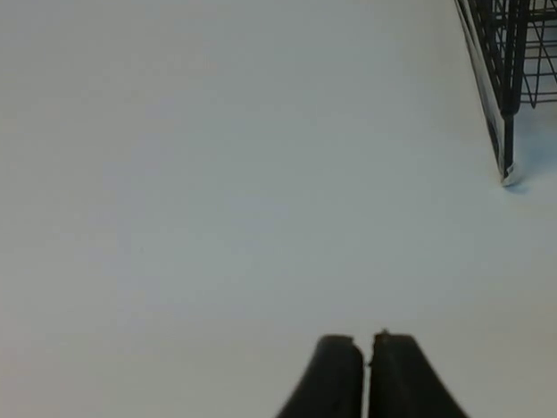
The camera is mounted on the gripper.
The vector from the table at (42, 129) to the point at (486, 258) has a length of 24 cm.
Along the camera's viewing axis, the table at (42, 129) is 42 cm out.
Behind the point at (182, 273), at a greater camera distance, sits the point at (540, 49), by 7 cm.
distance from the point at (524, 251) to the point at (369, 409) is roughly 24 cm
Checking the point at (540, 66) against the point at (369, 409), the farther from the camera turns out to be the point at (540, 66).
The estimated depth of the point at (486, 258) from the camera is 32 cm.
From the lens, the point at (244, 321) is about 31 cm away.
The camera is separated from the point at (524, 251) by 32 cm.
